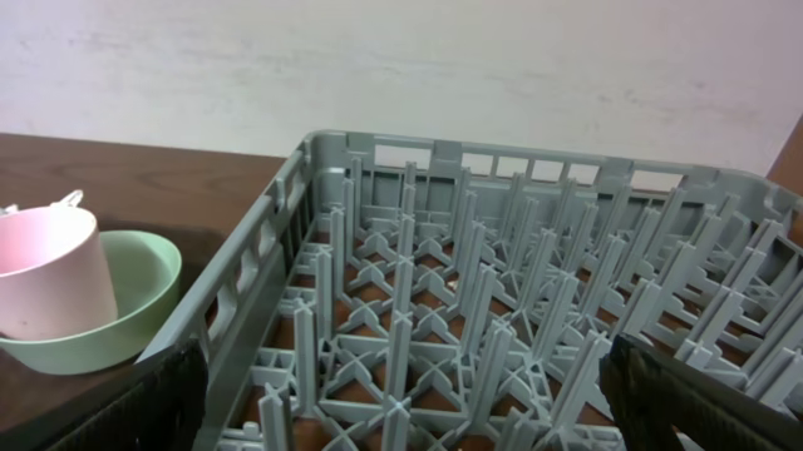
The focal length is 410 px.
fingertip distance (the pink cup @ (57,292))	0.246 meters.
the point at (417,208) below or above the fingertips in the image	Above.
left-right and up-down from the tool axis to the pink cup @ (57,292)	0.202 meters to the left; 0.064 meters down.
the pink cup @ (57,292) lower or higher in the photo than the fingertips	Higher.
